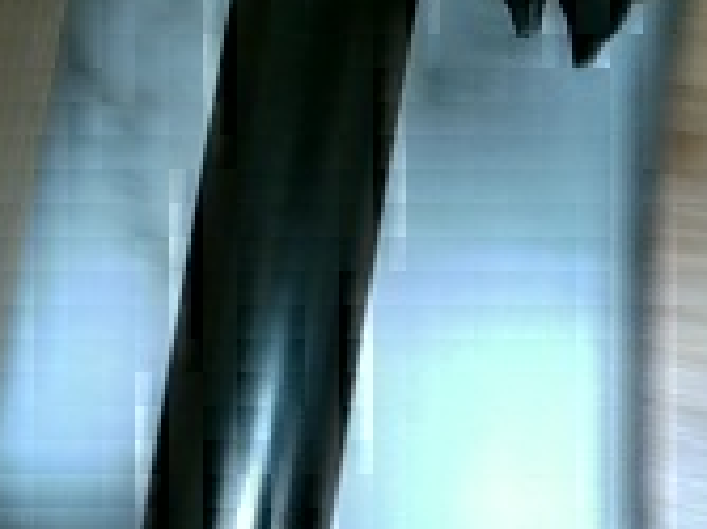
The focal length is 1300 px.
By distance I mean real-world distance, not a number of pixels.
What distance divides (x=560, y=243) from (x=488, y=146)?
0.020 m

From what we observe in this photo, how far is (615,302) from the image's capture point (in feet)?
0.689

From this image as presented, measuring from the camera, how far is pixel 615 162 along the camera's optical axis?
0.693ft

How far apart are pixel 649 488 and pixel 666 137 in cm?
5.6

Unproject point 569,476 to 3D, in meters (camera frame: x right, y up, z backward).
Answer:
(0.034, -0.034, -0.208)

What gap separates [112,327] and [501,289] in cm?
6.4

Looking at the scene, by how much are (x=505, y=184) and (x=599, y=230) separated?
17 millimetres

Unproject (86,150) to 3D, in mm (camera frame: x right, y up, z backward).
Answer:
(-44, 19, -214)

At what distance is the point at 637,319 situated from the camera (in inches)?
8.24

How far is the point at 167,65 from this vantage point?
21.5 centimetres

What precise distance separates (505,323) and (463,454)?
0.073 ft

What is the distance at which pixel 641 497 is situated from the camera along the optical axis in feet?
0.679

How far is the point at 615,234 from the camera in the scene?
210 mm

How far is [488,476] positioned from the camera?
8.27 inches

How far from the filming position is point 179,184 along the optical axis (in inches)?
8.42

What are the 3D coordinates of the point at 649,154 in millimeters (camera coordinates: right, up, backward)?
(47, 18, -211)

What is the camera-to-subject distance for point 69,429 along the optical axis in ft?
0.691
